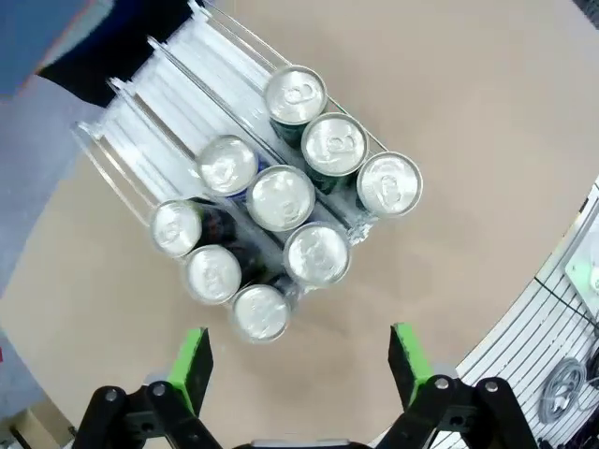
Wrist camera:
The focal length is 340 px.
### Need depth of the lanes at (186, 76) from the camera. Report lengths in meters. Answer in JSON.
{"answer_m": 0.402}

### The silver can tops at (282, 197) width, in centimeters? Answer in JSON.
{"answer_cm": 5.0}

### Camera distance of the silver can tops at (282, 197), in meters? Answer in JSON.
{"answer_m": 0.261}

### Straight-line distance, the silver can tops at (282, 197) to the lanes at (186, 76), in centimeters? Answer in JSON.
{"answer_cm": 26.6}

